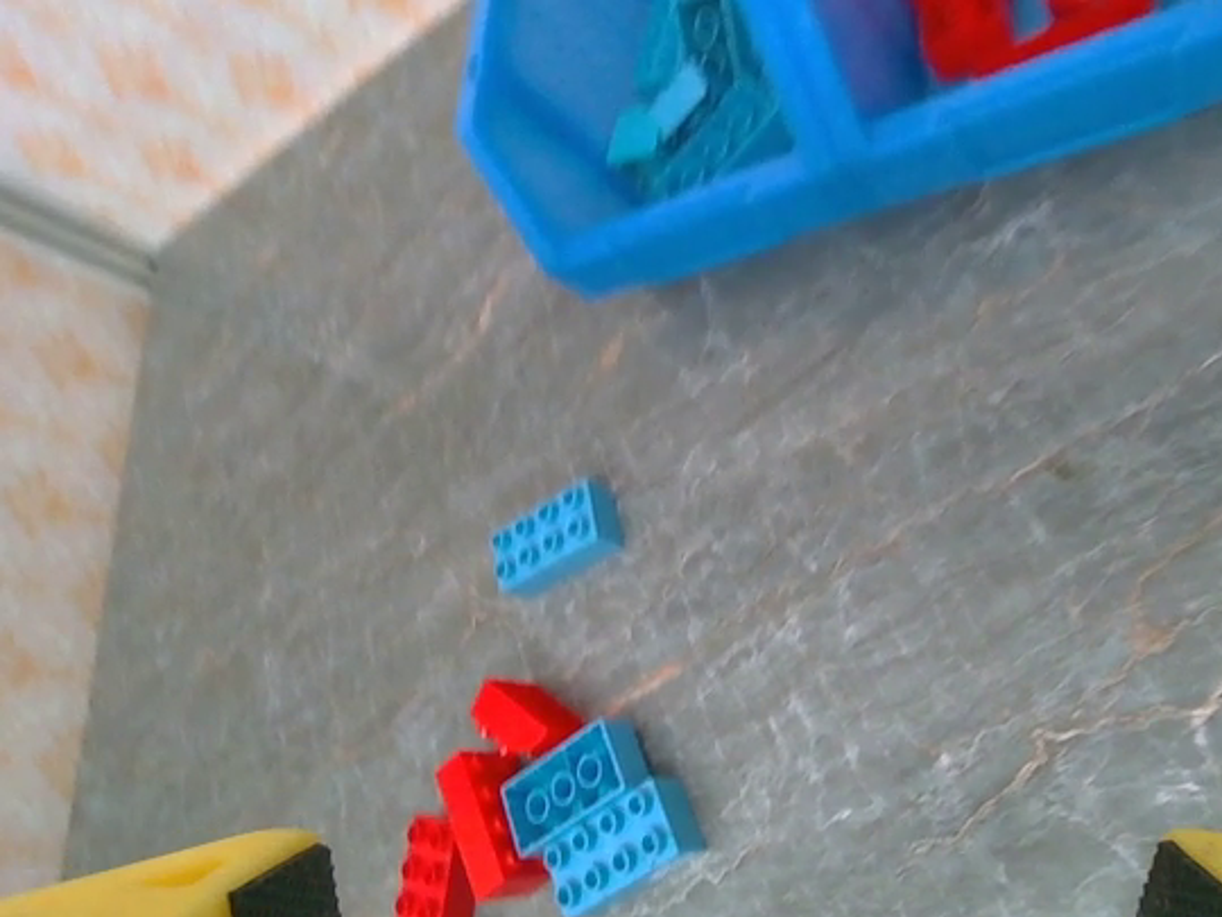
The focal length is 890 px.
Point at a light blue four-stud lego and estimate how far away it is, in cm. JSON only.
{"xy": [571, 533], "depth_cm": 40.3}
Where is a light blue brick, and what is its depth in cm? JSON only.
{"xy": [596, 764], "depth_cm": 37.1}
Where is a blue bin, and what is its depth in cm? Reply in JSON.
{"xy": [883, 136], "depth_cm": 31.5}
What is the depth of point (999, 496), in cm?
31.9
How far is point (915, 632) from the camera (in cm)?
32.4
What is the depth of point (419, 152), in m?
0.60
